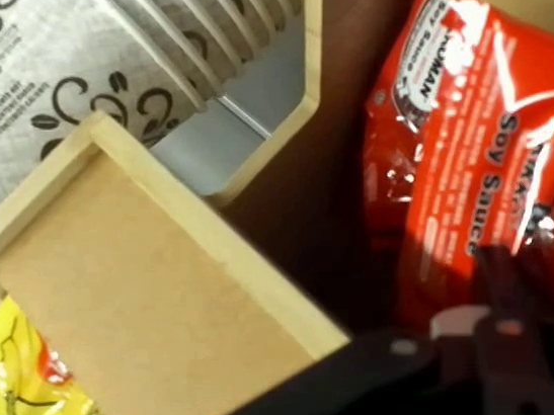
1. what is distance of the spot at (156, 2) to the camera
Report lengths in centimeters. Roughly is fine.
Approximately 26 centimeters
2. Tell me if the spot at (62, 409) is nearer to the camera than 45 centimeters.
Yes
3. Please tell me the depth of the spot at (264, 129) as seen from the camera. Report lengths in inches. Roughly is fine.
Approximately 18 inches
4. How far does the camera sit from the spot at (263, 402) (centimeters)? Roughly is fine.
Approximately 11 centimeters
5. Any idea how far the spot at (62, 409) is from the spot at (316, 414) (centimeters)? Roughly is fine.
Approximately 13 centimeters
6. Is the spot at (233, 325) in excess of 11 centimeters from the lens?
Yes
